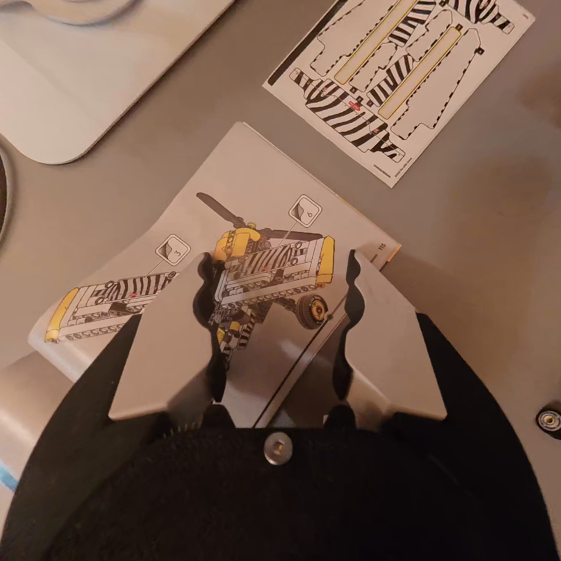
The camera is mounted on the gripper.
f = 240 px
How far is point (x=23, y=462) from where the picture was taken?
Around 12.3 cm.
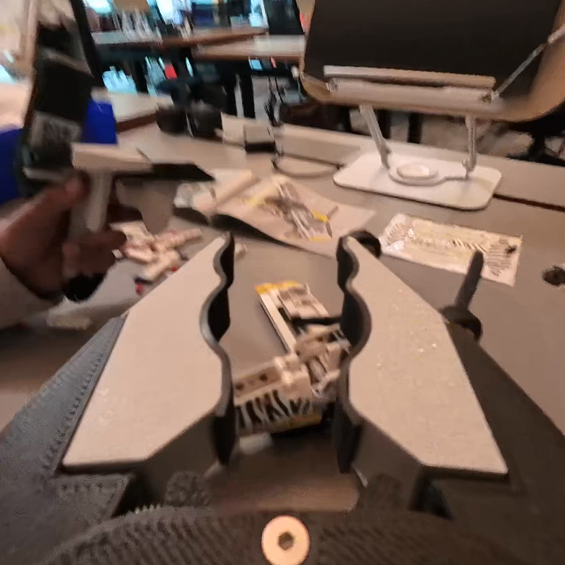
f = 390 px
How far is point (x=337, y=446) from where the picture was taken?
Around 25.0 cm.
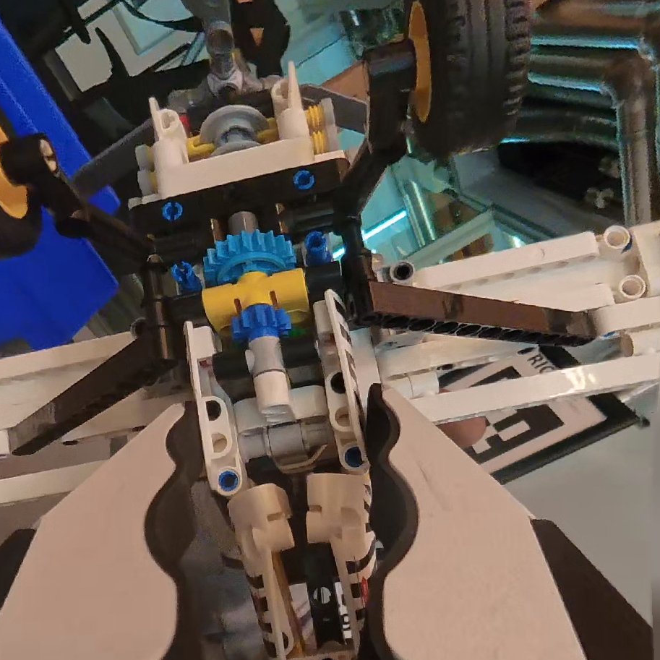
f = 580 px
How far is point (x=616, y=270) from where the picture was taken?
Around 18.9 cm.
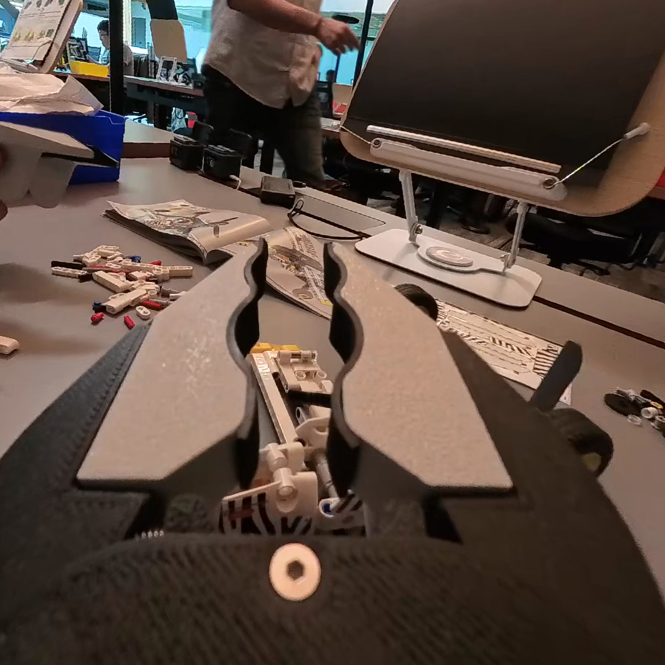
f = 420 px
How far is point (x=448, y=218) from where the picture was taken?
Around 378.8 cm.
